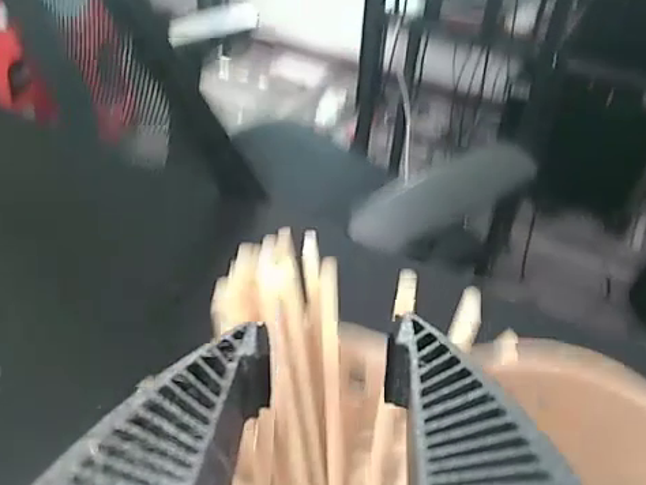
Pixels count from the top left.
[INFO] point column 618, row 146 vs point column 389, row 300 farther: Point column 618, row 146
[INFO] camera-to-point column 165, row 172 distance: 0.6 meters
[INFO] closer: point column 260, row 60 or point column 549, row 180: Point column 549, row 180
[INFO] point column 643, row 55 observed depth: 1.4 meters
[INFO] distance camera to point column 570, row 175: 1.7 meters
